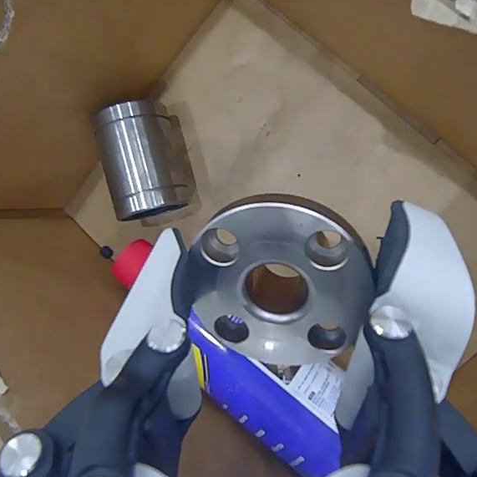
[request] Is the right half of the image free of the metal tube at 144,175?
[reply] yes
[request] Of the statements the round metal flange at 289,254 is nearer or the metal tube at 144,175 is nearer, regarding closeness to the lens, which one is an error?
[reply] the metal tube is nearer
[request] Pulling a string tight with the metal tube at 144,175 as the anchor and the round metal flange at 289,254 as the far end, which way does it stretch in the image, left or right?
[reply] right
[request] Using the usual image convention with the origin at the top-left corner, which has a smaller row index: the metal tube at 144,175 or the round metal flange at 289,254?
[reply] the metal tube
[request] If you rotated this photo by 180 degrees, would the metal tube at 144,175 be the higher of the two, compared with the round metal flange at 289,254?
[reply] no
